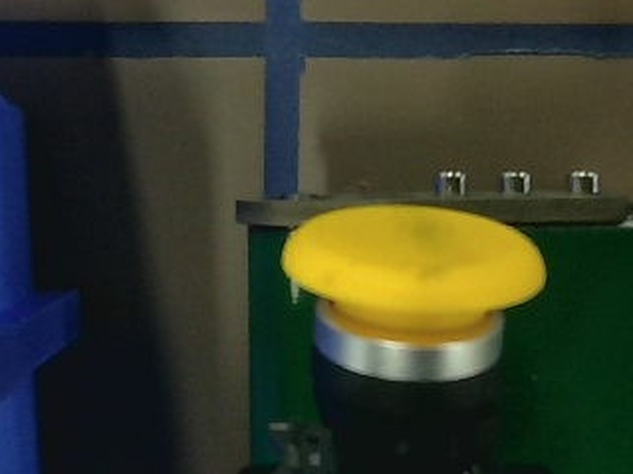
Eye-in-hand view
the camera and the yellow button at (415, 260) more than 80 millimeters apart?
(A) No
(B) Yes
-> B
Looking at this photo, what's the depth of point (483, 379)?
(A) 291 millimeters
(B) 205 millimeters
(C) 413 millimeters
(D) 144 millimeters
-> D
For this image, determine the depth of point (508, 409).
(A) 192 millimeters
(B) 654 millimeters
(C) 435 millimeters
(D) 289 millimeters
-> A
